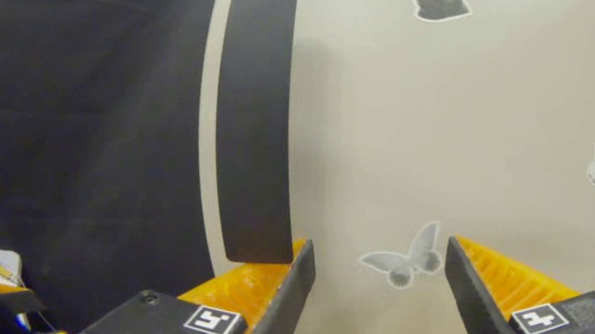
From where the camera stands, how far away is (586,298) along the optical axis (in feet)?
0.169

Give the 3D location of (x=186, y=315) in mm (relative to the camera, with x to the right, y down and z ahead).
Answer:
(-37, 52, 78)

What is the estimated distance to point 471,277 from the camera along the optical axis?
9.6cm

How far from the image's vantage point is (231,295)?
0.104 meters

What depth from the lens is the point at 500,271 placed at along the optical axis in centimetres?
9.5

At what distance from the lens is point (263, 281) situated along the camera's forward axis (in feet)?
0.381

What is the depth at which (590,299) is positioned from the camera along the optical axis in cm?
5.0

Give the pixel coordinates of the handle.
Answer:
[255,114]

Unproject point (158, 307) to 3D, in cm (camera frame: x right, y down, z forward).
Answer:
(-4.8, 5.2, 8.0)

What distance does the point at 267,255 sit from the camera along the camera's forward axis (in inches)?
4.83

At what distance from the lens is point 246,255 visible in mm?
124

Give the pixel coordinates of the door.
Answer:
(426, 110)
